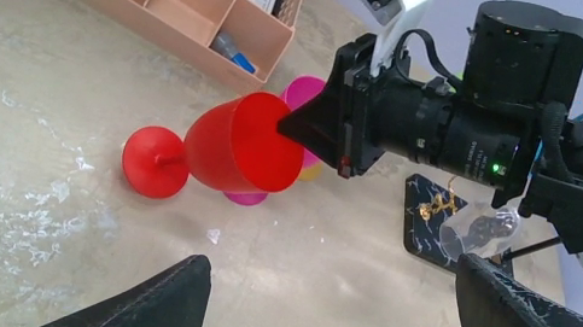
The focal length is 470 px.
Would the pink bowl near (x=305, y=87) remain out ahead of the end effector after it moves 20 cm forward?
yes
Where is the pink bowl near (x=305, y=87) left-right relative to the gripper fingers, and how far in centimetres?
4.4 cm left
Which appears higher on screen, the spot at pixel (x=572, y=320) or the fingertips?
the fingertips
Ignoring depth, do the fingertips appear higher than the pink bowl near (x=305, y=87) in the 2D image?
no
